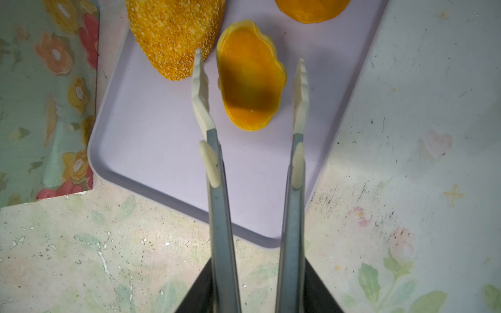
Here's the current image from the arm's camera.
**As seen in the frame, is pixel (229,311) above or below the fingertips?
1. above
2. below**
2

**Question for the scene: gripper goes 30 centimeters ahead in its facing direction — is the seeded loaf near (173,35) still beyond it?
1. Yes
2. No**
2

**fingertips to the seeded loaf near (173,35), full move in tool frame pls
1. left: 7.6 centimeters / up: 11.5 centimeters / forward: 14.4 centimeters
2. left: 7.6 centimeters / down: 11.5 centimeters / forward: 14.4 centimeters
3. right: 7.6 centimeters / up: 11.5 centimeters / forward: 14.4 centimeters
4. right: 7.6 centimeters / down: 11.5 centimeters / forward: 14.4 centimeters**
1

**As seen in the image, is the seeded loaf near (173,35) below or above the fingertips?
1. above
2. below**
1

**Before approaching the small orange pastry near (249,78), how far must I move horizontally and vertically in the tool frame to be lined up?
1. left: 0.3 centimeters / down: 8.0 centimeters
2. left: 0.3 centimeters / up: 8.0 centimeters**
2

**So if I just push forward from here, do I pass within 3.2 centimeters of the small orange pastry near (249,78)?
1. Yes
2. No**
2

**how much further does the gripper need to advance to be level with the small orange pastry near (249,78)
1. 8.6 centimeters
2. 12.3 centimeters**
2

